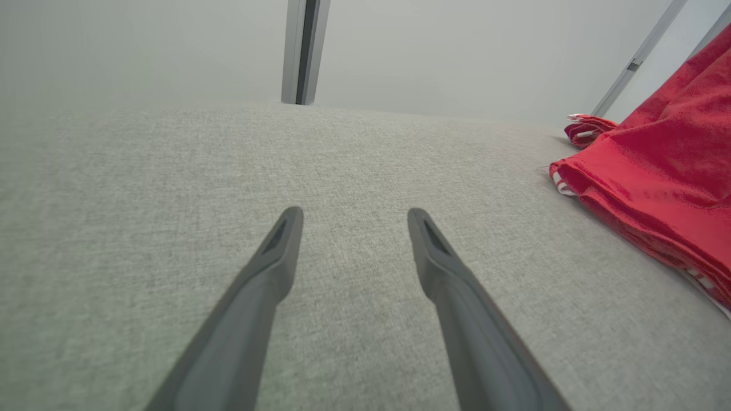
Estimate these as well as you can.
### What distance separates the surface at <345, 188> from the camera? No need to be exact.
17 cm.

### When you look at this photo, can you tell me which of the two, the surface at <69, 358> or the surface at <616, 353>, is positioned farther away from the camera that took it?
The surface at <616, 353>.

### Find the distance between the surface at <528, 51> and the camera. No need to be exact.
70 cm.

